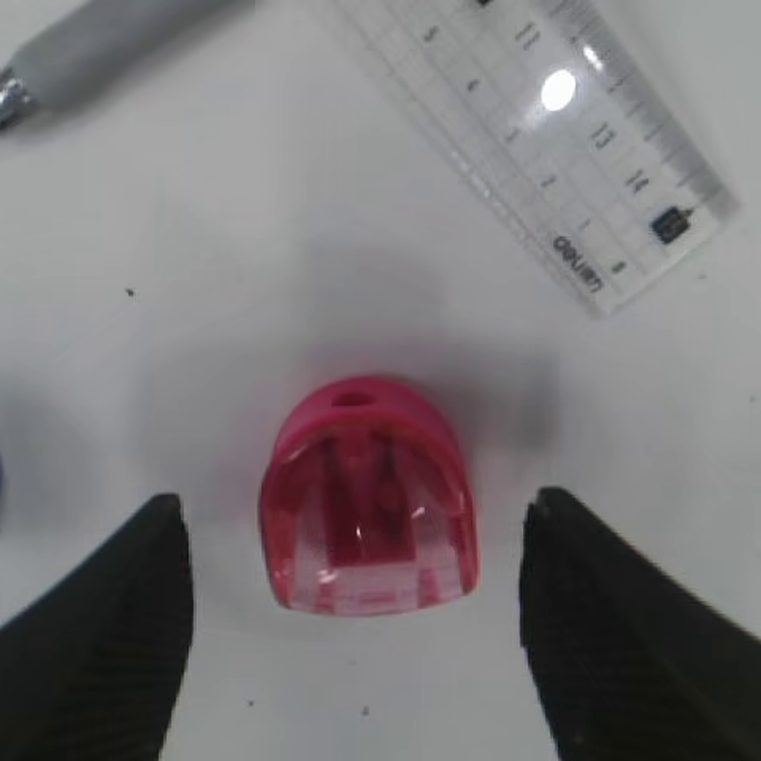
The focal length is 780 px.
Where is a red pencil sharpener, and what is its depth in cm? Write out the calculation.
Location: (368, 527)
Endpoints: (351, 379), (377, 614)
Span in the image = sqrt((377 - 351)^2 + (614 - 379)^2) = 236 px
Actual span ≈ 4.1 cm
Depth = focal length * actual span / span in the image = 780 * 4.1 / 236 = 13.6 cm
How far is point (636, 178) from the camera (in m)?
0.13
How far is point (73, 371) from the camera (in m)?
0.14
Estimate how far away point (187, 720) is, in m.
0.17
